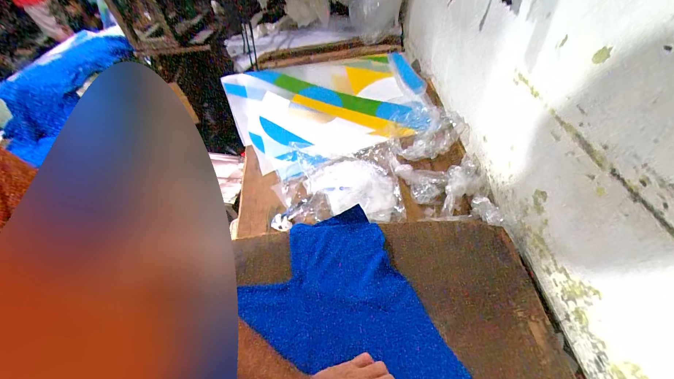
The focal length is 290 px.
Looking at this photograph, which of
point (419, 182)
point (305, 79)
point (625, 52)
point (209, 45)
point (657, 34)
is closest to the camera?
point (657, 34)

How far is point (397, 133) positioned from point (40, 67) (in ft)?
5.015

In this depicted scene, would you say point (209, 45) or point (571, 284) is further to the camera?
point (209, 45)

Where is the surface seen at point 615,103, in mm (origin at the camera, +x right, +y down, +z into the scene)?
(341, -106, 354)

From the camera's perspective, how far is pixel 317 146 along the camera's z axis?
0.816 m

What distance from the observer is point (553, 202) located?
49.1cm

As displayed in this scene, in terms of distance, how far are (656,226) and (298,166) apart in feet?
2.134

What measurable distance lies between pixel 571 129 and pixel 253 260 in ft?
1.971

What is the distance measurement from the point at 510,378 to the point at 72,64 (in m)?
1.817

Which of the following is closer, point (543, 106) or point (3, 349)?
point (3, 349)

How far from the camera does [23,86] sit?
1226 mm

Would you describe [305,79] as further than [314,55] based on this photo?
No

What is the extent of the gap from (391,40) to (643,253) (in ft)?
3.662

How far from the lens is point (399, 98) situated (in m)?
1.027

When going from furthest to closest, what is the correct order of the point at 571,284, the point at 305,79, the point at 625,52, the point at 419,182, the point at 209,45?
1. the point at 209,45
2. the point at 305,79
3. the point at 419,182
4. the point at 571,284
5. the point at 625,52

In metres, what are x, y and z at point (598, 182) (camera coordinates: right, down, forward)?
(0.359, -0.010, 0.396)

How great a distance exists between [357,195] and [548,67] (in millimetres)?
432

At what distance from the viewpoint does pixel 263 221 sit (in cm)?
69.9

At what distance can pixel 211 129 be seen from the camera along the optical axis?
5.355 feet

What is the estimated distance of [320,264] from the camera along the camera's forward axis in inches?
22.63

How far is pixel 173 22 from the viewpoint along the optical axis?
4.493 feet

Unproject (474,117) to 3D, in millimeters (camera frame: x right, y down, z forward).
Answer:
(359, -187, 753)

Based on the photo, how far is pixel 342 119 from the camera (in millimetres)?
904
